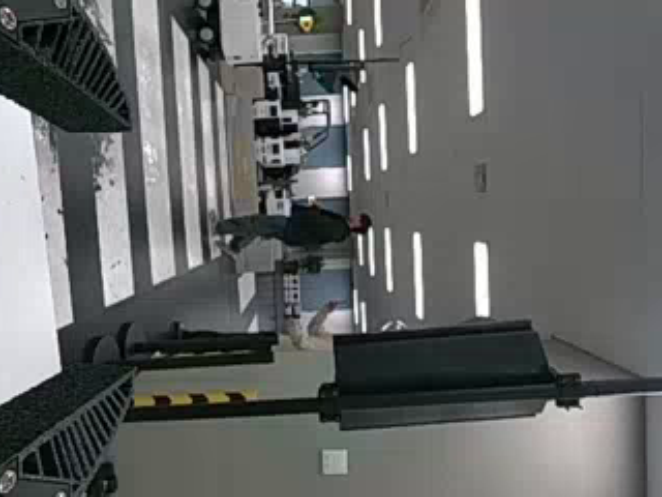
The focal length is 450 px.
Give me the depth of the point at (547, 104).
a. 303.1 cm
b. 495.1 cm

a.

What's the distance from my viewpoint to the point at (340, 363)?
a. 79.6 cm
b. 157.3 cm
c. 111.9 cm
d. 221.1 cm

b.

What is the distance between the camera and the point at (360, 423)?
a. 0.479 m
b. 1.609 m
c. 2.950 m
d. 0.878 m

b.

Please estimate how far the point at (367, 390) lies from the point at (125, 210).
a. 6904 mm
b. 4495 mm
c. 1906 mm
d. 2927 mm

c.

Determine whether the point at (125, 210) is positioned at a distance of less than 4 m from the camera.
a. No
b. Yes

b.

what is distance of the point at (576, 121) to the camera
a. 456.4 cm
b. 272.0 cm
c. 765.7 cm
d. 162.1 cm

b.

